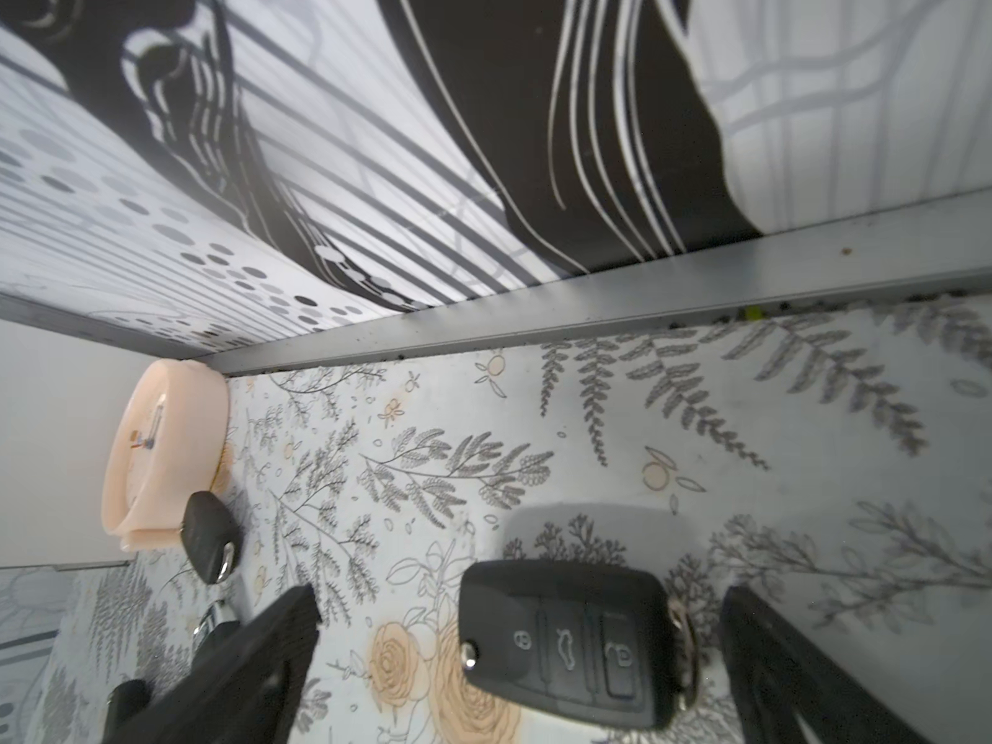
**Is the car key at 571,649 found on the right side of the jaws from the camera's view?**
yes

